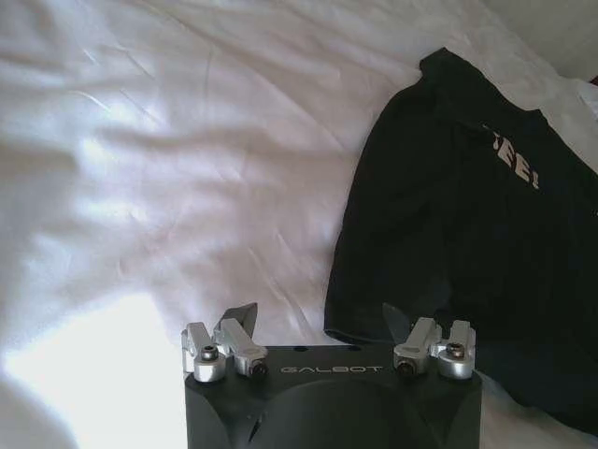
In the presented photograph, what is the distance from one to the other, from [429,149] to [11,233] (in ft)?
1.297

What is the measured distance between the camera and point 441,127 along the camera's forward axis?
1.537ft

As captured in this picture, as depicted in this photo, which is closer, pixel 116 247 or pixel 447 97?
pixel 116 247

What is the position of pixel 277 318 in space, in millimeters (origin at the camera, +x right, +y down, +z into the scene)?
(-14, 55, 226)

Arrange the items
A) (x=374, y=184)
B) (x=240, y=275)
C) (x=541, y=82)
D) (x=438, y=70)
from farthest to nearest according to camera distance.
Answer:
1. (x=541, y=82)
2. (x=438, y=70)
3. (x=374, y=184)
4. (x=240, y=275)

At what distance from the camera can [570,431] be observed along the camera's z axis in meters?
0.321

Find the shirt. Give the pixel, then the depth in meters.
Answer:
(467, 233), 0.392 meters

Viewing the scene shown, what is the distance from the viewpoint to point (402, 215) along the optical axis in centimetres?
34.2

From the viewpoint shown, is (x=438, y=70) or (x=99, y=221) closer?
(x=99, y=221)

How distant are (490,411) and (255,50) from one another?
371mm

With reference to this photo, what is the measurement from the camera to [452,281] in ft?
1.100

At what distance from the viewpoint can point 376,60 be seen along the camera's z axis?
0.510 metres

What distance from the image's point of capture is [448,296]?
0.321 metres

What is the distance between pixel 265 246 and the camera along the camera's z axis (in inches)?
9.89

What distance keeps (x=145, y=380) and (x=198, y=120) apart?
0.181 metres

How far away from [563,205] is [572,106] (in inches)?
28.10

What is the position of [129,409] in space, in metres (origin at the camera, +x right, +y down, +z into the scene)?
(-0.083, 0.087, 0.177)

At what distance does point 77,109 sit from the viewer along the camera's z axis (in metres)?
0.232
